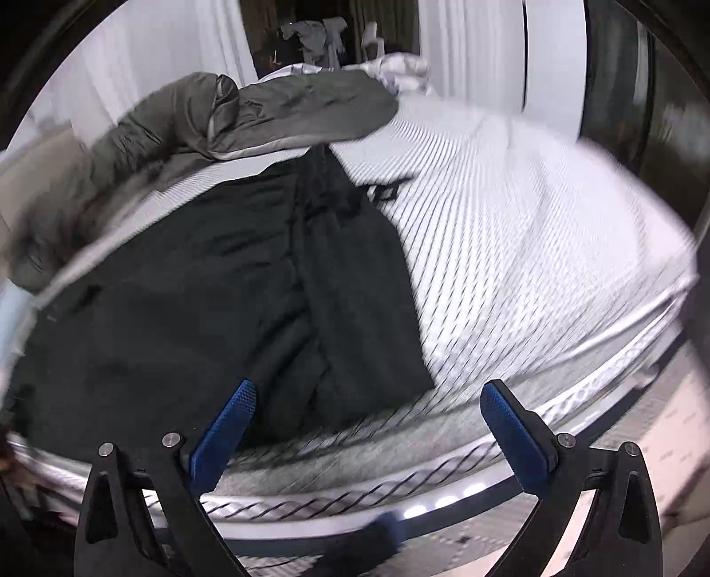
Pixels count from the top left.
* **point (539, 115) z distance from camera (centimeters):** 112
* **point (147, 177) distance from lens (centimeters):** 57
* **spatial distance point (285, 81) to point (502, 436) (centimeters):** 114
* **camera range gap point (285, 81) over point (234, 484) (centimeters):** 60
* **camera-to-point (360, 441) distance (centimeters):** 14
